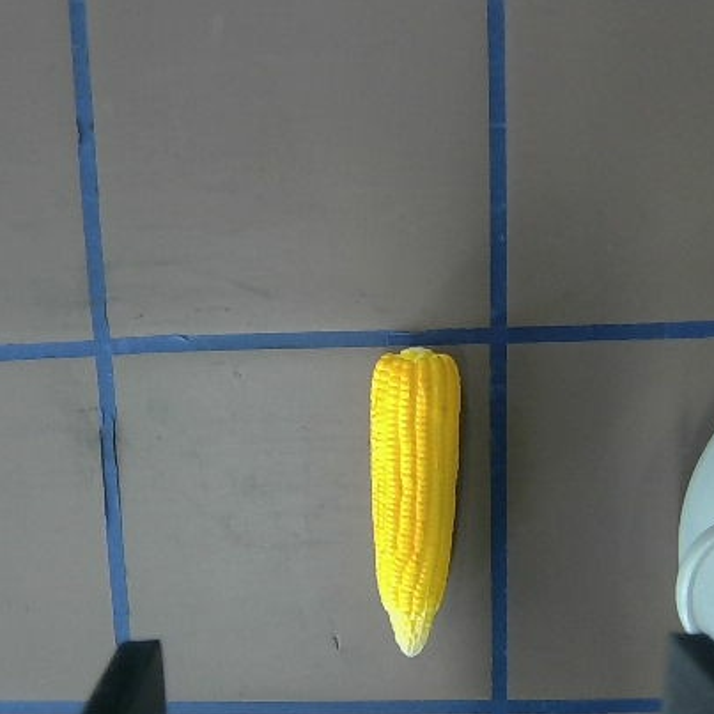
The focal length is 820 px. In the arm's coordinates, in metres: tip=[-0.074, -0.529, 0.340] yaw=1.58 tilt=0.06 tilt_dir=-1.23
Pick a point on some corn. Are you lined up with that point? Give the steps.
Corn: at (415, 390)
Where the gripper would land: (397, 399)
Gap right in the picture: about 0.010 m
Gap up in the picture: about 0.006 m
Picture right, in the arm's axes = (cos(yaw), sin(yaw)) = (cos(1.58), sin(1.58)) = (-0.009, 1.000)
Picture up, in the arm's axes = (-sin(yaw), cos(yaw)) = (-1.000, -0.009)
Move = gap right * picture right + gap up * picture up = 0.010 * (-0.009, 1.000) + 0.006 * (-1.000, -0.009) = (-0.006, 0.010) m
New position = tip + move = (-0.074, -0.529) + (-0.006, 0.010) = (-0.080, -0.519) m
Distance to move = sqrt((-0.006)^2 + 0.010^2) = 0.012 m
Lined up (within 0.02 m)? 0.012 < 0.02, so yes
